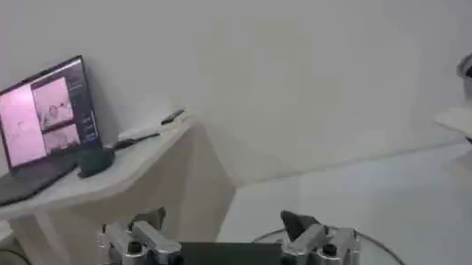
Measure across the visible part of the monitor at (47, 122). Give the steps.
Actual size ≈ 23.6 cm
Opposite edges: (35, 74), (56, 153)
Apparent size = √((56 − 35)² + (153 − 74)²) = 82 px
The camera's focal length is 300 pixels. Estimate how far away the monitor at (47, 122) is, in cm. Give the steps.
Depth = focal length × actual size / apparent size = 300 × 23.6 / 82 = 86.3 cm
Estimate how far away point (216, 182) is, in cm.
80.0
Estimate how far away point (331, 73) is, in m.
0.628
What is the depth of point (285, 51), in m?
0.643
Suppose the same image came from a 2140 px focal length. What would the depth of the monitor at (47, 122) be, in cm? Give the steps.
Depth = focal length × actual size / apparent size = 2140 × 23.6 / 82 = 615.9 cm
